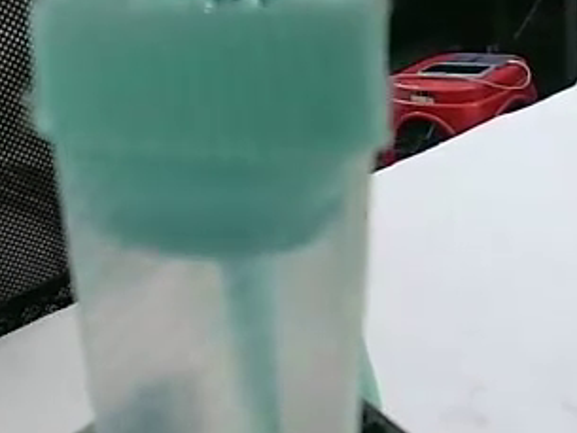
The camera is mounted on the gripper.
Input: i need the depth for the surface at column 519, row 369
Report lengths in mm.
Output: 361 millimetres
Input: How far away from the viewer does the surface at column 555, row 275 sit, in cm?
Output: 42.3 centimetres
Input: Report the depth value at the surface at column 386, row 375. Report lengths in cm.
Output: 37.6 centimetres
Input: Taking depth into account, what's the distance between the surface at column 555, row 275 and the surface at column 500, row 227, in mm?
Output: 63 millimetres
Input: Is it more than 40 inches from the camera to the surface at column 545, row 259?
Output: no
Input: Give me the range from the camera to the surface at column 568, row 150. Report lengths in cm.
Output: 56.0 centimetres
